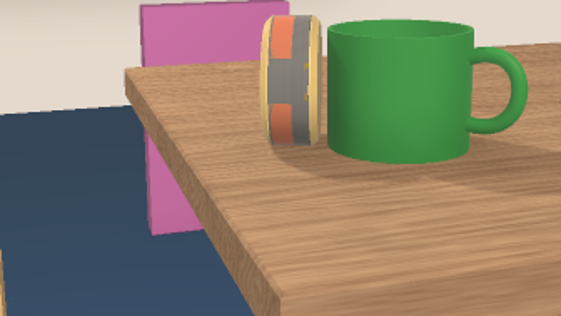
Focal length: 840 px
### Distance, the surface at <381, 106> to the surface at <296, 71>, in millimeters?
55 mm

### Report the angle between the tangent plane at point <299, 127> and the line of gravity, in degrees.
34°

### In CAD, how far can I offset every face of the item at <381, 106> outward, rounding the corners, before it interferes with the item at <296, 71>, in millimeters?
5 mm

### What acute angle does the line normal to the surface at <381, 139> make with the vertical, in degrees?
89°

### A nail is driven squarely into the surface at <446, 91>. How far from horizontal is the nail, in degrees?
0°

